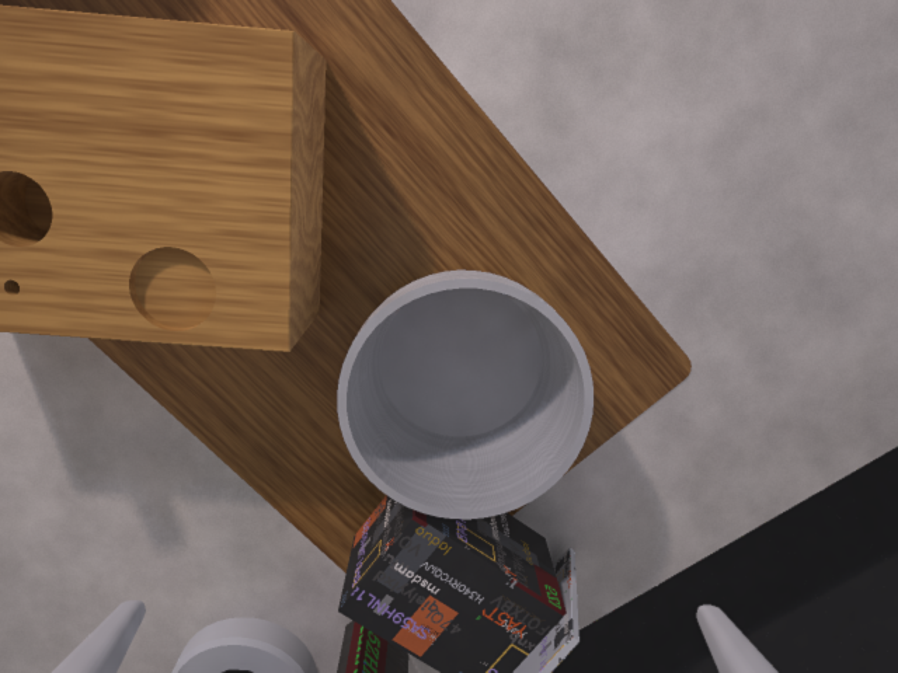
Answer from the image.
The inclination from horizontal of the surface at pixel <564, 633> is 77 degrees.
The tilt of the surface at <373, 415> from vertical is 11 degrees.
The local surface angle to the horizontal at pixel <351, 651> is 90 degrees.
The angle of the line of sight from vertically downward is 15 degrees.
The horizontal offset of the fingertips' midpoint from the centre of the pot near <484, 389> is 0.035 metres.
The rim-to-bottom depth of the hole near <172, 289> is 0.006 metres.
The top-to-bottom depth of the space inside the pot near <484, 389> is 0.065 metres.
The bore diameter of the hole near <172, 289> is 0.037 metres.
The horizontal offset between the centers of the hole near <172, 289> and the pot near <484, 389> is 0.137 metres.
